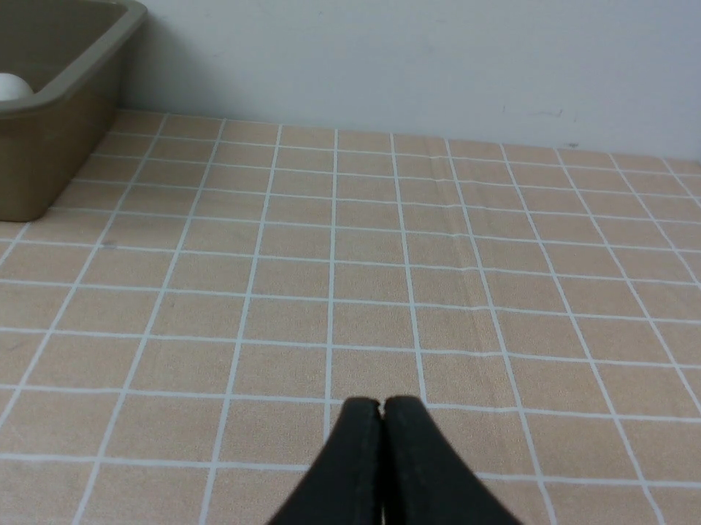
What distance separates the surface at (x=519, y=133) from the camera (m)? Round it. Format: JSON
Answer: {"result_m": 0.58}
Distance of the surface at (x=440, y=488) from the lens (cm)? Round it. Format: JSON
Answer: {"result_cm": 8}
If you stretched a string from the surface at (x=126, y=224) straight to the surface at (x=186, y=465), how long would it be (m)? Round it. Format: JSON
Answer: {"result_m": 0.20}
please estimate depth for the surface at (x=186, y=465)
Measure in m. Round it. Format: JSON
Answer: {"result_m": 0.28}
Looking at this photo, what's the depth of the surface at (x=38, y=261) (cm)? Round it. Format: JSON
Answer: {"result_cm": 39}
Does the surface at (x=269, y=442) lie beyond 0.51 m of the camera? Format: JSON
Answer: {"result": false}
